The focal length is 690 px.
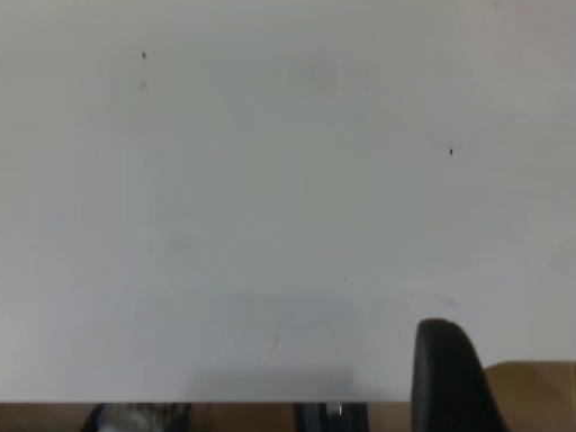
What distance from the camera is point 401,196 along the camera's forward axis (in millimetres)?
444

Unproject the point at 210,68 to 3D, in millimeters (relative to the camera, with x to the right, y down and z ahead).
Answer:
(-52, -101, 469)

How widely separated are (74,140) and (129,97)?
47 millimetres

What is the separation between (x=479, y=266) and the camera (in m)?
0.432

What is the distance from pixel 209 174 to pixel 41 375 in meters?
0.164

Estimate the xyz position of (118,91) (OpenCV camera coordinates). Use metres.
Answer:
(-0.115, -0.085, 0.470)

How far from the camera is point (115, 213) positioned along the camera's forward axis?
45.3 cm

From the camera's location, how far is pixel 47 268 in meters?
0.448

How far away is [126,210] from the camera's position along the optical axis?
453 mm

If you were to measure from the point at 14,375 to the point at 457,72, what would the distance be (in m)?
0.344

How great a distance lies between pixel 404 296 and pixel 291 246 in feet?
0.253

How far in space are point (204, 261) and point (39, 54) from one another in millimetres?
186

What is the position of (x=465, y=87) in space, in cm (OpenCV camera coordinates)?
(11.7, -8.5, 45.5)

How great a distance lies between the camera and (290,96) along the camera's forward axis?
1.515 feet

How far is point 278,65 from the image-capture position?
0.467 m

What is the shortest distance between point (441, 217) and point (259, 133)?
0.430 feet

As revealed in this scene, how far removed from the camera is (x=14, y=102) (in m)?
0.472

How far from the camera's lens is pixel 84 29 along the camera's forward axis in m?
0.480
